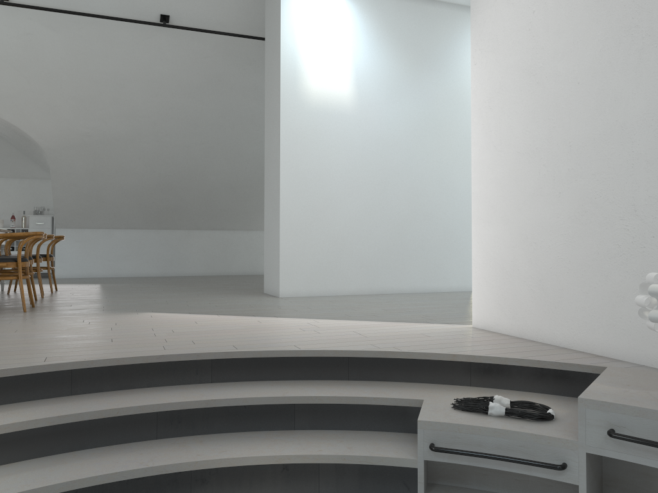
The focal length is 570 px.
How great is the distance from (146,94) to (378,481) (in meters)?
7.33

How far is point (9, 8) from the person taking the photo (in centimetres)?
704

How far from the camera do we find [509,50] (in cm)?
387

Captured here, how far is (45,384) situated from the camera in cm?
287

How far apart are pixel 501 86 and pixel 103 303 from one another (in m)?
4.41

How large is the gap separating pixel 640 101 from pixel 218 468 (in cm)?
273

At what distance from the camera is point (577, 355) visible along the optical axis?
3.14 m

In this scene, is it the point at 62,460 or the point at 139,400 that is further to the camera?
the point at 139,400

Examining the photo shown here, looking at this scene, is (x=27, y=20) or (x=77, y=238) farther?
(x=77, y=238)

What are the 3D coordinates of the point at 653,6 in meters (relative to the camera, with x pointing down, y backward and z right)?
(-1.12, -2.85, 1.62)

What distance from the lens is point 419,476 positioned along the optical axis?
2524 millimetres

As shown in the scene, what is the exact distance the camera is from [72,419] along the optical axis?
8.59 ft

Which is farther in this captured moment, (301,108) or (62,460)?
(301,108)

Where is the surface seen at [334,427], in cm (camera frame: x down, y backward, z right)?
(102, -293, 3)

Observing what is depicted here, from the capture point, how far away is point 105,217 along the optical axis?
1044cm

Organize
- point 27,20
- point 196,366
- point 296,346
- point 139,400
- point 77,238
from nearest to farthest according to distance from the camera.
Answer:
point 139,400 < point 196,366 < point 296,346 < point 27,20 < point 77,238

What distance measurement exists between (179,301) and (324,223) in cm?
190

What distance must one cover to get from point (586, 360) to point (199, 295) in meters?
4.82

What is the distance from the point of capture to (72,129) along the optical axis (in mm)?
8703

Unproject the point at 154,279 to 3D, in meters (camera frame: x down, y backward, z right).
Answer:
(0.89, -10.05, -3.08)

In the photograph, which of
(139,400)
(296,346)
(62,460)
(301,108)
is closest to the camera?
(62,460)

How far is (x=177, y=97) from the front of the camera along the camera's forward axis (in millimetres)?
8647

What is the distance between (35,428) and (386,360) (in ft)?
5.87
